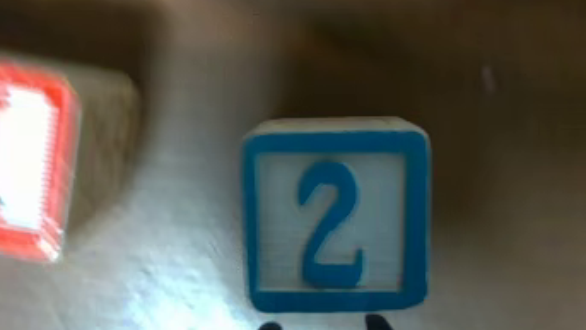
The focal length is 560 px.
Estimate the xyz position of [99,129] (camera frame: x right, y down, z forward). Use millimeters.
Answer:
(-34, -6, 100)

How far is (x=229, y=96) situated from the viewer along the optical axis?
117mm

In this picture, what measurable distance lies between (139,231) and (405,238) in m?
0.06

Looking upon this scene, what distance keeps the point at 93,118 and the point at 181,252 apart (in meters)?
0.04

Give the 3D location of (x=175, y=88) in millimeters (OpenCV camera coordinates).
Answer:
(-25, -16, 118)

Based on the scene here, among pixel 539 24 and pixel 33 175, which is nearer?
pixel 33 175

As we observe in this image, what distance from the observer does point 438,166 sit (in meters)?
0.12

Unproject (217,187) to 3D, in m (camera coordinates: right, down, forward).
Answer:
(-0.016, 0.005, 0.120)

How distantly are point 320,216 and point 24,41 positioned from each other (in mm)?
75

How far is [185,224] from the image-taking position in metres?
0.12

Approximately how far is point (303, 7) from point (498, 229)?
2.46 inches

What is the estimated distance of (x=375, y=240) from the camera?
9.2 centimetres

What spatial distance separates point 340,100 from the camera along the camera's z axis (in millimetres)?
116

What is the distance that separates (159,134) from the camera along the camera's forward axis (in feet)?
0.39

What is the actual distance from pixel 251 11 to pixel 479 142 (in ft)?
0.18

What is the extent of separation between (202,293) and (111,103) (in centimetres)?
4.6

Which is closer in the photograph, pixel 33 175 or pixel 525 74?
pixel 33 175

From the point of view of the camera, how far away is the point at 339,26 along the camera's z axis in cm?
11.4

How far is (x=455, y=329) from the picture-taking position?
121 mm

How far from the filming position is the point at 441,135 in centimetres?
11.6

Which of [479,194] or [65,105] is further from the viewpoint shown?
[479,194]
